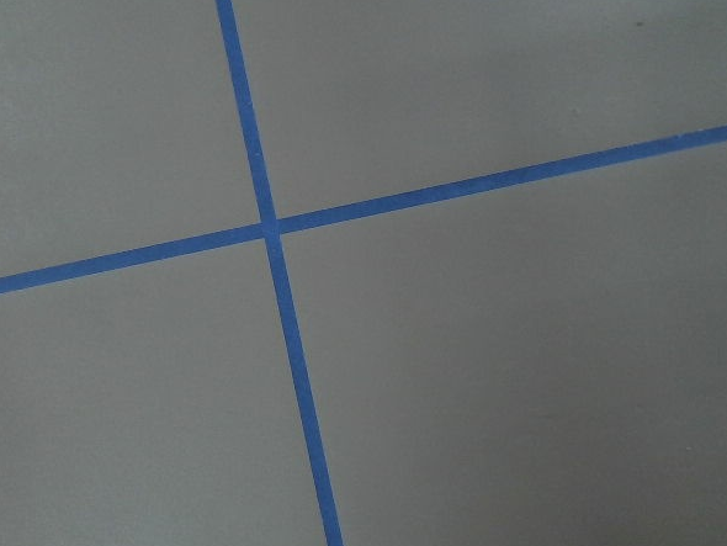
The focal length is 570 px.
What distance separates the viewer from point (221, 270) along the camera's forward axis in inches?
14.44

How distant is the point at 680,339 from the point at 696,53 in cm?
18.5

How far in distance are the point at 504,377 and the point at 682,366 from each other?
0.114 meters

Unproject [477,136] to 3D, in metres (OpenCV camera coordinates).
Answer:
(0.073, -0.088, 0.371)

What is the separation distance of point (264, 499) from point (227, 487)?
0.025 meters

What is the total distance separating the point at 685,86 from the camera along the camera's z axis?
0.374m

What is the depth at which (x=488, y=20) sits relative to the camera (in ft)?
1.226

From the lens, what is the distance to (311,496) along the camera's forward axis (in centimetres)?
36.4

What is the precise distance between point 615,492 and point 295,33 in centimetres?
35.9

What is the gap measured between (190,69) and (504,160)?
21.1cm

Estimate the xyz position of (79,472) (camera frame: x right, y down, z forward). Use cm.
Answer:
(-18.3, 12.8, 36.2)

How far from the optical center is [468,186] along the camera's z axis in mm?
370

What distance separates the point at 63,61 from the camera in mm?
368

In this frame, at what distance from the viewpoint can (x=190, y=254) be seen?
36.7 cm

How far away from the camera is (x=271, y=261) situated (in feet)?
1.205

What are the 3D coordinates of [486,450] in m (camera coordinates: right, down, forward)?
(0.078, 0.114, 0.367)

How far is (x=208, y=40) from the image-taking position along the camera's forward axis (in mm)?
371

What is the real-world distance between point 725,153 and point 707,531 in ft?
0.797
